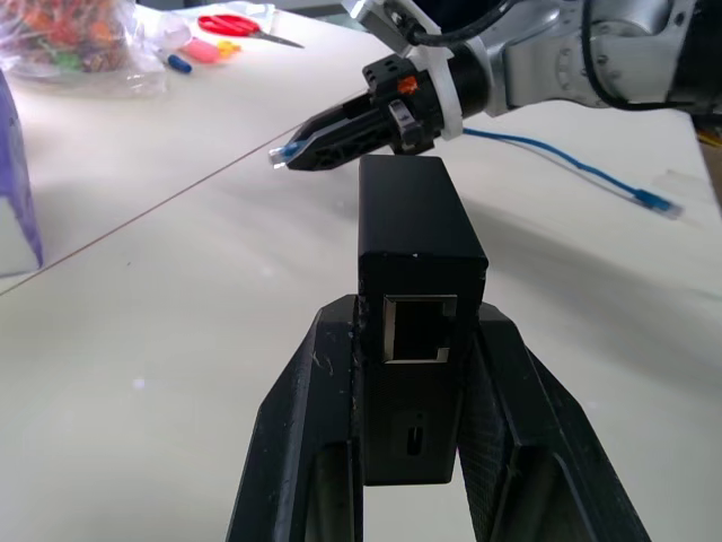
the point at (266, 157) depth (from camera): 32.9 cm.
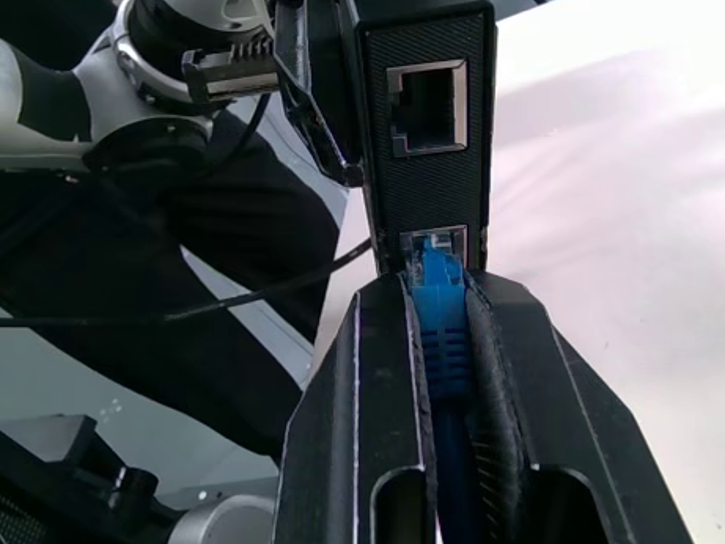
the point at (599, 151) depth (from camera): 34.7 cm.
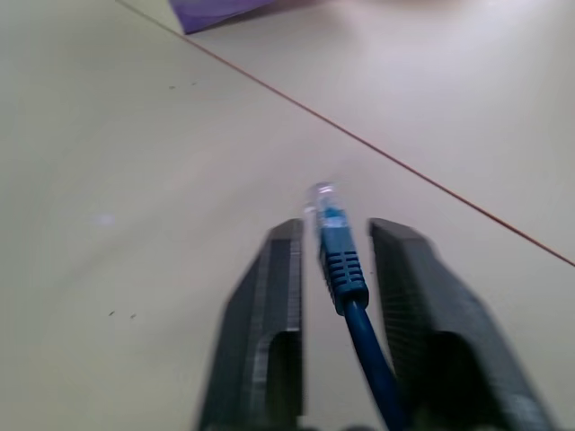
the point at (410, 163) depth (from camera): 18.8 cm.
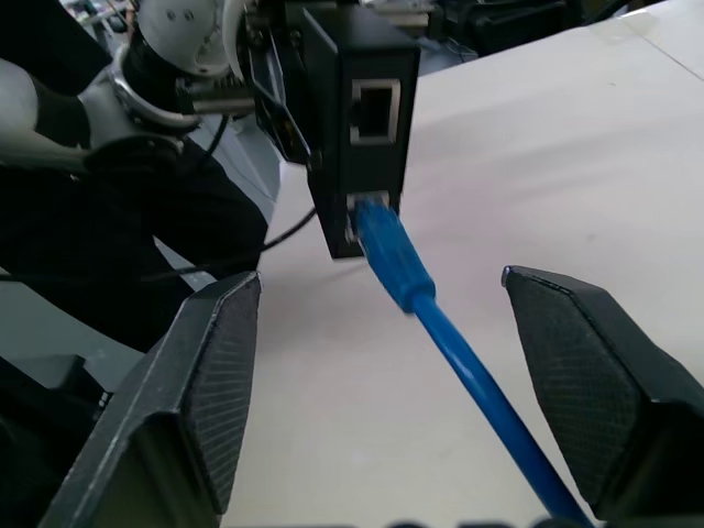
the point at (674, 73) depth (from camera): 36.2 cm.
